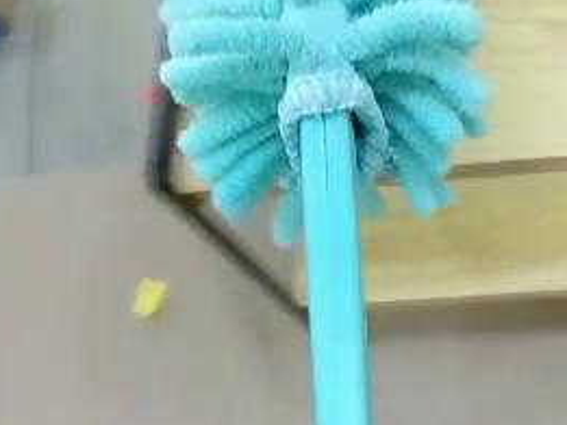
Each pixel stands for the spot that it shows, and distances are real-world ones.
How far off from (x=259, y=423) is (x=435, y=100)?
52.6 centimetres

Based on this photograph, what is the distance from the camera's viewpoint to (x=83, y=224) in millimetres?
753

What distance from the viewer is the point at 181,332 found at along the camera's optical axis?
67.8 cm

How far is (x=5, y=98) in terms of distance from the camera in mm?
2090

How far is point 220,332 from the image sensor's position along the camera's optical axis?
66.8 centimetres

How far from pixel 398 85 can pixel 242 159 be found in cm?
3.2

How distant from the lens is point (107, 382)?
2.233 ft

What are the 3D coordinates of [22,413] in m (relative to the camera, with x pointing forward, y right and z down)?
(0.695, -0.245, 0.184)

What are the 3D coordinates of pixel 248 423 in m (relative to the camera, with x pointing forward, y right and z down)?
(0.630, -0.029, 0.173)

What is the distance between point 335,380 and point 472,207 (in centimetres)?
36.6

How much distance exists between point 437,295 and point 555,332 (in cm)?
18.0

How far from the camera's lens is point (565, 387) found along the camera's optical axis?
22.34 inches

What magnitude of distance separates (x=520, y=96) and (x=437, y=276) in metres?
0.188

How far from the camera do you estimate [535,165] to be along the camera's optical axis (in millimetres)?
289

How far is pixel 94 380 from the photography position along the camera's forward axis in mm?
686

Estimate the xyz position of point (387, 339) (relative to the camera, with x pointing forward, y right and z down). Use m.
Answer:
(0.624, 0.084, 0.101)

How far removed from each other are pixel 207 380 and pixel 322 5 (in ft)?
1.830

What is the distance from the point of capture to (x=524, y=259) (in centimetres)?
45.1
